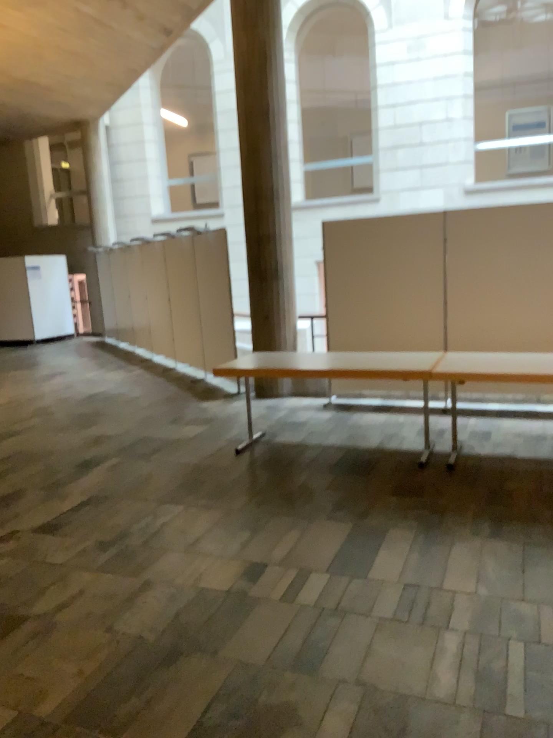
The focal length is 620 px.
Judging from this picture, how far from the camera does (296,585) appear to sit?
2957mm

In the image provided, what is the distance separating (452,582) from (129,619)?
1.49 metres

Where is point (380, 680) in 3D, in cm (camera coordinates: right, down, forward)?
(38, 115, 227)

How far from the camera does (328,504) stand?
3.91m

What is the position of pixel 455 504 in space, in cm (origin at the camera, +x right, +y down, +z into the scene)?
(108, 84, 378)

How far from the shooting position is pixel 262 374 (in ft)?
15.6

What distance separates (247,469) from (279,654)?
2225 mm

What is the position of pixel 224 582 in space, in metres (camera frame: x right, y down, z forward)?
(-0.26, 1.05, 3.01)

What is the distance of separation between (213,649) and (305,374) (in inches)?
96.8

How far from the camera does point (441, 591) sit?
2.84 meters

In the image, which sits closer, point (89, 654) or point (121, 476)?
point (89, 654)

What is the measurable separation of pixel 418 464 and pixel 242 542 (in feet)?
5.43

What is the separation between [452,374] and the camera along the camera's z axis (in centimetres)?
432

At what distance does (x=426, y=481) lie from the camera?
4180mm

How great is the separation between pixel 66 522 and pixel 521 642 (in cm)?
266

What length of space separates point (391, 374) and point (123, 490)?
2065 mm

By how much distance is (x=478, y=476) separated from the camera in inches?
166

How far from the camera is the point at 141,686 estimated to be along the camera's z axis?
230 cm

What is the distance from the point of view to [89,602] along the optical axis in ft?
9.50
